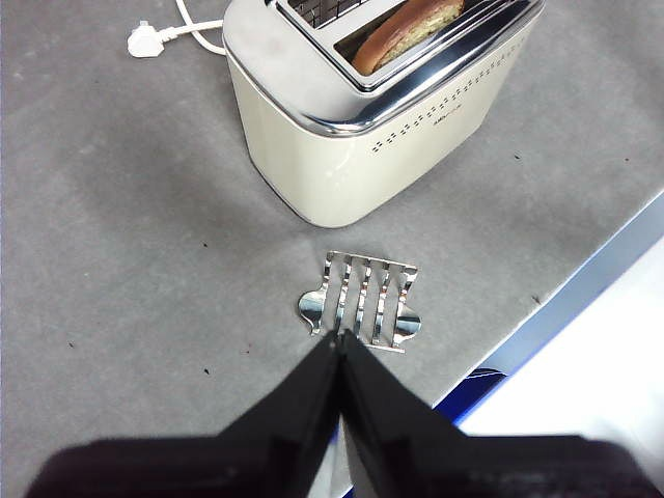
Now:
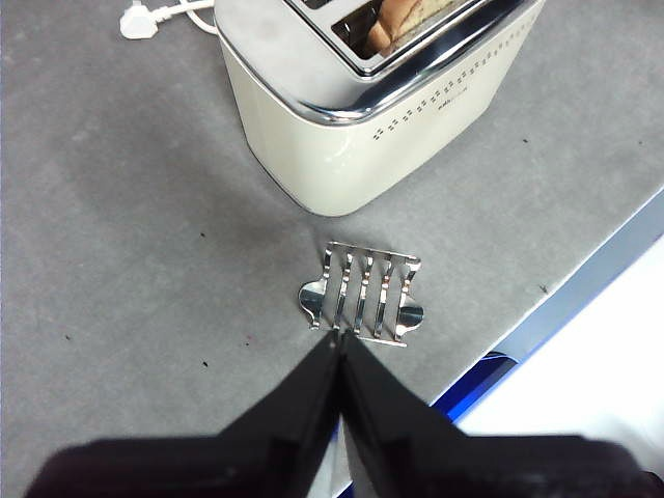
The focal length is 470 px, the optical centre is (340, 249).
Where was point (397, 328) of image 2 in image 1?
[395, 337]
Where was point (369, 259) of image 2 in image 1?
[368, 270]
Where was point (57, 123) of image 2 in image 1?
[65, 137]
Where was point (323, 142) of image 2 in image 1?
[325, 154]
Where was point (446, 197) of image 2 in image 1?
[442, 210]
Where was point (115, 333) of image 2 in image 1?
[118, 341]
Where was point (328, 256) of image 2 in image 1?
[327, 267]
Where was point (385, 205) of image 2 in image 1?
[383, 218]
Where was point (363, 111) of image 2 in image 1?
[363, 124]
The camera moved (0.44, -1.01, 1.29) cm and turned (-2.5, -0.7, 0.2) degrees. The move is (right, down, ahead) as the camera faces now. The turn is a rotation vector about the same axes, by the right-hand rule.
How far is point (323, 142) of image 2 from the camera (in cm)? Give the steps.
In image 1: (325, 154)
Lens distortion: small
With the camera's turn undone = (325, 154) rotated by (2.5, 0.7, -0.2) degrees = (330, 133)
Disparity in y = 133 - 142 = -9 px, too small to triangulate
Depth by eye ≈ 32.1 cm
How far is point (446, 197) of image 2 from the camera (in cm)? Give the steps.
In image 1: (442, 210)
Lens distortion: small
With the camera's turn undone = (442, 210) rotated by (2.5, 0.7, -0.2) degrees = (448, 189)
Disparity in y = 189 - 197 = -8 px, too small to triangulate
Depth by eye ≈ 48.1 cm
